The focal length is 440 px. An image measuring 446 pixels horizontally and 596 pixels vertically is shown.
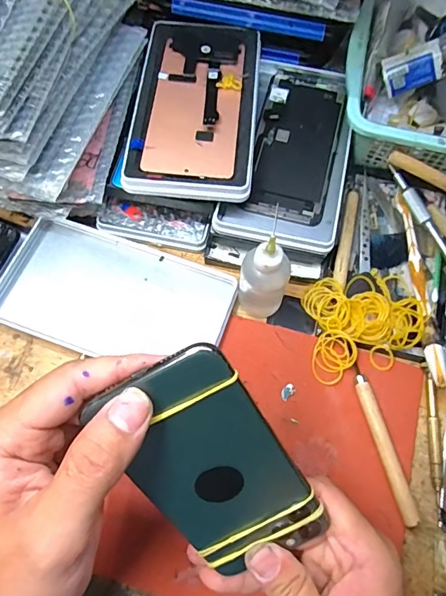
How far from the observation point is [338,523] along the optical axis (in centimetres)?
24.1

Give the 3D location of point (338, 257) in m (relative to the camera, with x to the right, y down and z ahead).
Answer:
(0.097, -0.034, 0.374)

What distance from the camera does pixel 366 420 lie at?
0.332 metres

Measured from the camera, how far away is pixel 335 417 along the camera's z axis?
1.112ft

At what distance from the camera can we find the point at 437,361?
331 mm

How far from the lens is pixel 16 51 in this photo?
0.286 meters

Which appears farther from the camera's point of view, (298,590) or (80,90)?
(80,90)

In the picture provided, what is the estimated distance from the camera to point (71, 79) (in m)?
0.345

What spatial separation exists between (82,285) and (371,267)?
0.807 feet

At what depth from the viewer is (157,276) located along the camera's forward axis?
1.251 ft

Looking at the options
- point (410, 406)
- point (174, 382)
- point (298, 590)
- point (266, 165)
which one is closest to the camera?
point (174, 382)

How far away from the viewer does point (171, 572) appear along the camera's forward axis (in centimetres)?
29.7

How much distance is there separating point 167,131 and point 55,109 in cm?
8.6

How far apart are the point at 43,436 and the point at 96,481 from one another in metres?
0.036

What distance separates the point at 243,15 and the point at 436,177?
229 mm

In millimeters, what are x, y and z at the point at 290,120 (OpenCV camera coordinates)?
(61, -161, 402)

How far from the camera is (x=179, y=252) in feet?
1.303

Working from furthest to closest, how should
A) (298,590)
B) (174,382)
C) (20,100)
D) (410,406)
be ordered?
(410,406)
(20,100)
(298,590)
(174,382)

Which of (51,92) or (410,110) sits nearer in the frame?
(51,92)

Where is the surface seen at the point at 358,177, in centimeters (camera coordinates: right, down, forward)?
(12.7, -11.3, 41.7)

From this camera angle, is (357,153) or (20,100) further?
(357,153)

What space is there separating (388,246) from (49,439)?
31.5 centimetres

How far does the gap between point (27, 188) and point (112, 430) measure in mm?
241
